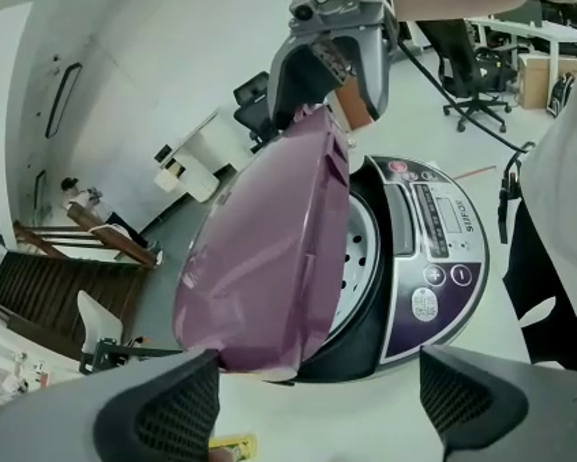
Prompt: Could you tell me how far apart the spot at (130, 263) and the spot at (180, 106) really are? I need it in feet. Digits only.
Response: 7.1

Prompt: Could you tell me how far apart the spot at (266, 124) and the spot at (483, 105) really are? I need it in feet. Digits only.
Response: 6.3

Prompt: Could you tell me how far apart the spot at (139, 250) and the spot at (190, 112) really are? I need it in feet. Digits only.
Response: 6.0

Prompt: Checking: how far is the spot at (180, 106) from my camera right now? I need it in feet. Digits only.
Response: 7.2

